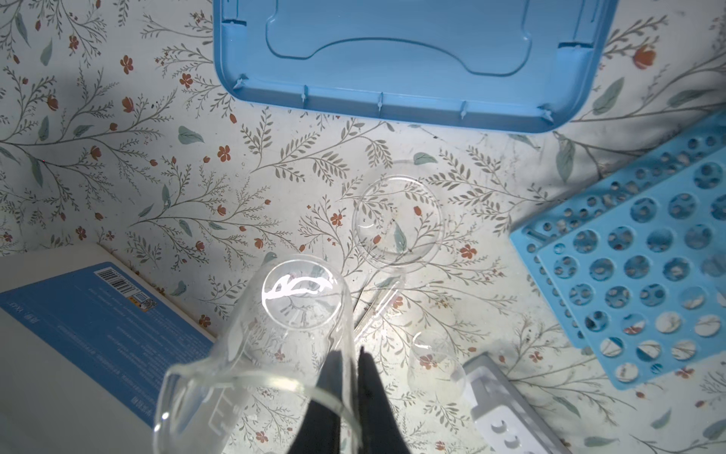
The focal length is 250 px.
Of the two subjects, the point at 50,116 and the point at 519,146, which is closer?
the point at 519,146

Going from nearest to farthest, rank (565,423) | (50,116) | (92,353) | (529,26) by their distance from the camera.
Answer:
(529,26) → (92,353) → (565,423) → (50,116)

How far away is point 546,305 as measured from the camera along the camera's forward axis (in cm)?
25.5

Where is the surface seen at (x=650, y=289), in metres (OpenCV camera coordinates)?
(0.220, 0.046, 0.186)

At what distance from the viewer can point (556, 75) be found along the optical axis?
0.21m

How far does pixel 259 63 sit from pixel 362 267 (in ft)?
0.73

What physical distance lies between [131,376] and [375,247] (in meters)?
0.27

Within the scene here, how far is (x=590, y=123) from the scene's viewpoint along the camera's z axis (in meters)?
0.22

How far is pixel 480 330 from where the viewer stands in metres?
0.27

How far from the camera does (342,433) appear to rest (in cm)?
6.5

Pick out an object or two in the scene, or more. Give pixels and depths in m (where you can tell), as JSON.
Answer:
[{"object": "small tipped beaker", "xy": [432, 358]}, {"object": "clear glass beaker", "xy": [290, 334]}, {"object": "petri dish", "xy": [396, 220], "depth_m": 0.265}]

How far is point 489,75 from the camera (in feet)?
0.73

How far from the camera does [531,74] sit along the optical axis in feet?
0.71

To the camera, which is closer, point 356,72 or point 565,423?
point 356,72

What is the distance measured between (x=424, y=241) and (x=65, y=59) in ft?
1.48

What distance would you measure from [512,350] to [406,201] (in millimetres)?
186

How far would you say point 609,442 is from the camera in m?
0.27

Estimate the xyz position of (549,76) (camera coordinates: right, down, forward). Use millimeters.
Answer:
(169, -115, 216)
